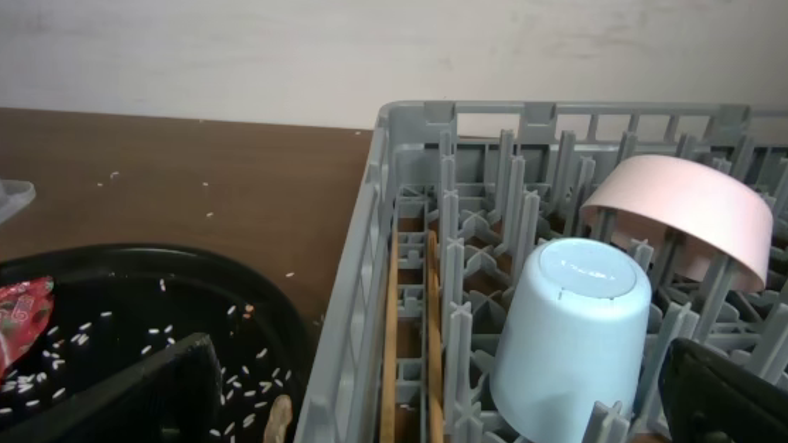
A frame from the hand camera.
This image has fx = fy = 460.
how far ahead of the gripper tips is the red wrapper along its axis
Give it in cm.
19.1 centimeters
Estimate how far the red wrapper sits to the left or right of the gripper tips. Give it in cm.
Left by 29.9 centimeters
